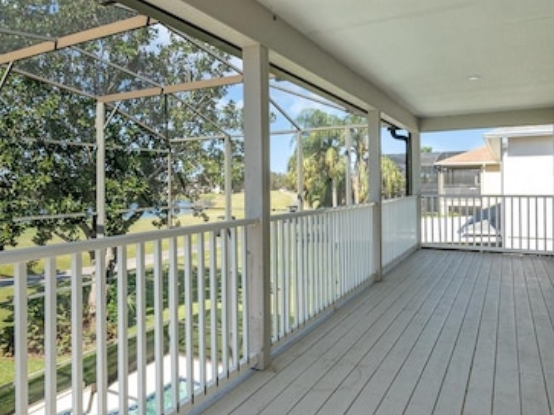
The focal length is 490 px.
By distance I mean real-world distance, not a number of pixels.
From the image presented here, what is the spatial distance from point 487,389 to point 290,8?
2.71 meters

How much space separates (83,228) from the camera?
7524mm

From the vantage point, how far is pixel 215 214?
9.69 metres

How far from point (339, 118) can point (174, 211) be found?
5006 millimetres

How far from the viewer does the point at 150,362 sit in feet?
17.2

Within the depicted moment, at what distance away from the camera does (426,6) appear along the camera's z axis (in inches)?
141

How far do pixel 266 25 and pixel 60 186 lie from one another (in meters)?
4.68

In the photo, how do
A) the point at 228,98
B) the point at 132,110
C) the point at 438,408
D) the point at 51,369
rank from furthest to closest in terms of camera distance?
the point at 228,98, the point at 132,110, the point at 438,408, the point at 51,369

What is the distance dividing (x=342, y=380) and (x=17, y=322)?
1.98 m

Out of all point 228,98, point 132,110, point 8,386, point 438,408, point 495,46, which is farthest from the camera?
point 228,98

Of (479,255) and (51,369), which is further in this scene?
(479,255)

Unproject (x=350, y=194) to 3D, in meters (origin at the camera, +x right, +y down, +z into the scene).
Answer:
(1.49, -0.24, 10.22)

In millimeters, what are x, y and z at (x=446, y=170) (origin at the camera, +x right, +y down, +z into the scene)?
(6275, -1339, 18803)

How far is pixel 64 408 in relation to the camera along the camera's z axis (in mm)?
4596

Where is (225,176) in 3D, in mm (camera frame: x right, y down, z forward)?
(-947, -542, 8727)

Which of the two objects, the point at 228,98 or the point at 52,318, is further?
the point at 228,98

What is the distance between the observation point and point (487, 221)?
9.18 m

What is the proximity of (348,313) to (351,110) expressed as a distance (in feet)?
8.79

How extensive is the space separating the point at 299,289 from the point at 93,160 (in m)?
4.59

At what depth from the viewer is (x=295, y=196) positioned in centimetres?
1101

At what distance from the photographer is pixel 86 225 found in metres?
7.44

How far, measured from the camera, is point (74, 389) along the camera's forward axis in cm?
171

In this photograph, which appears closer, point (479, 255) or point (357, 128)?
point (479, 255)
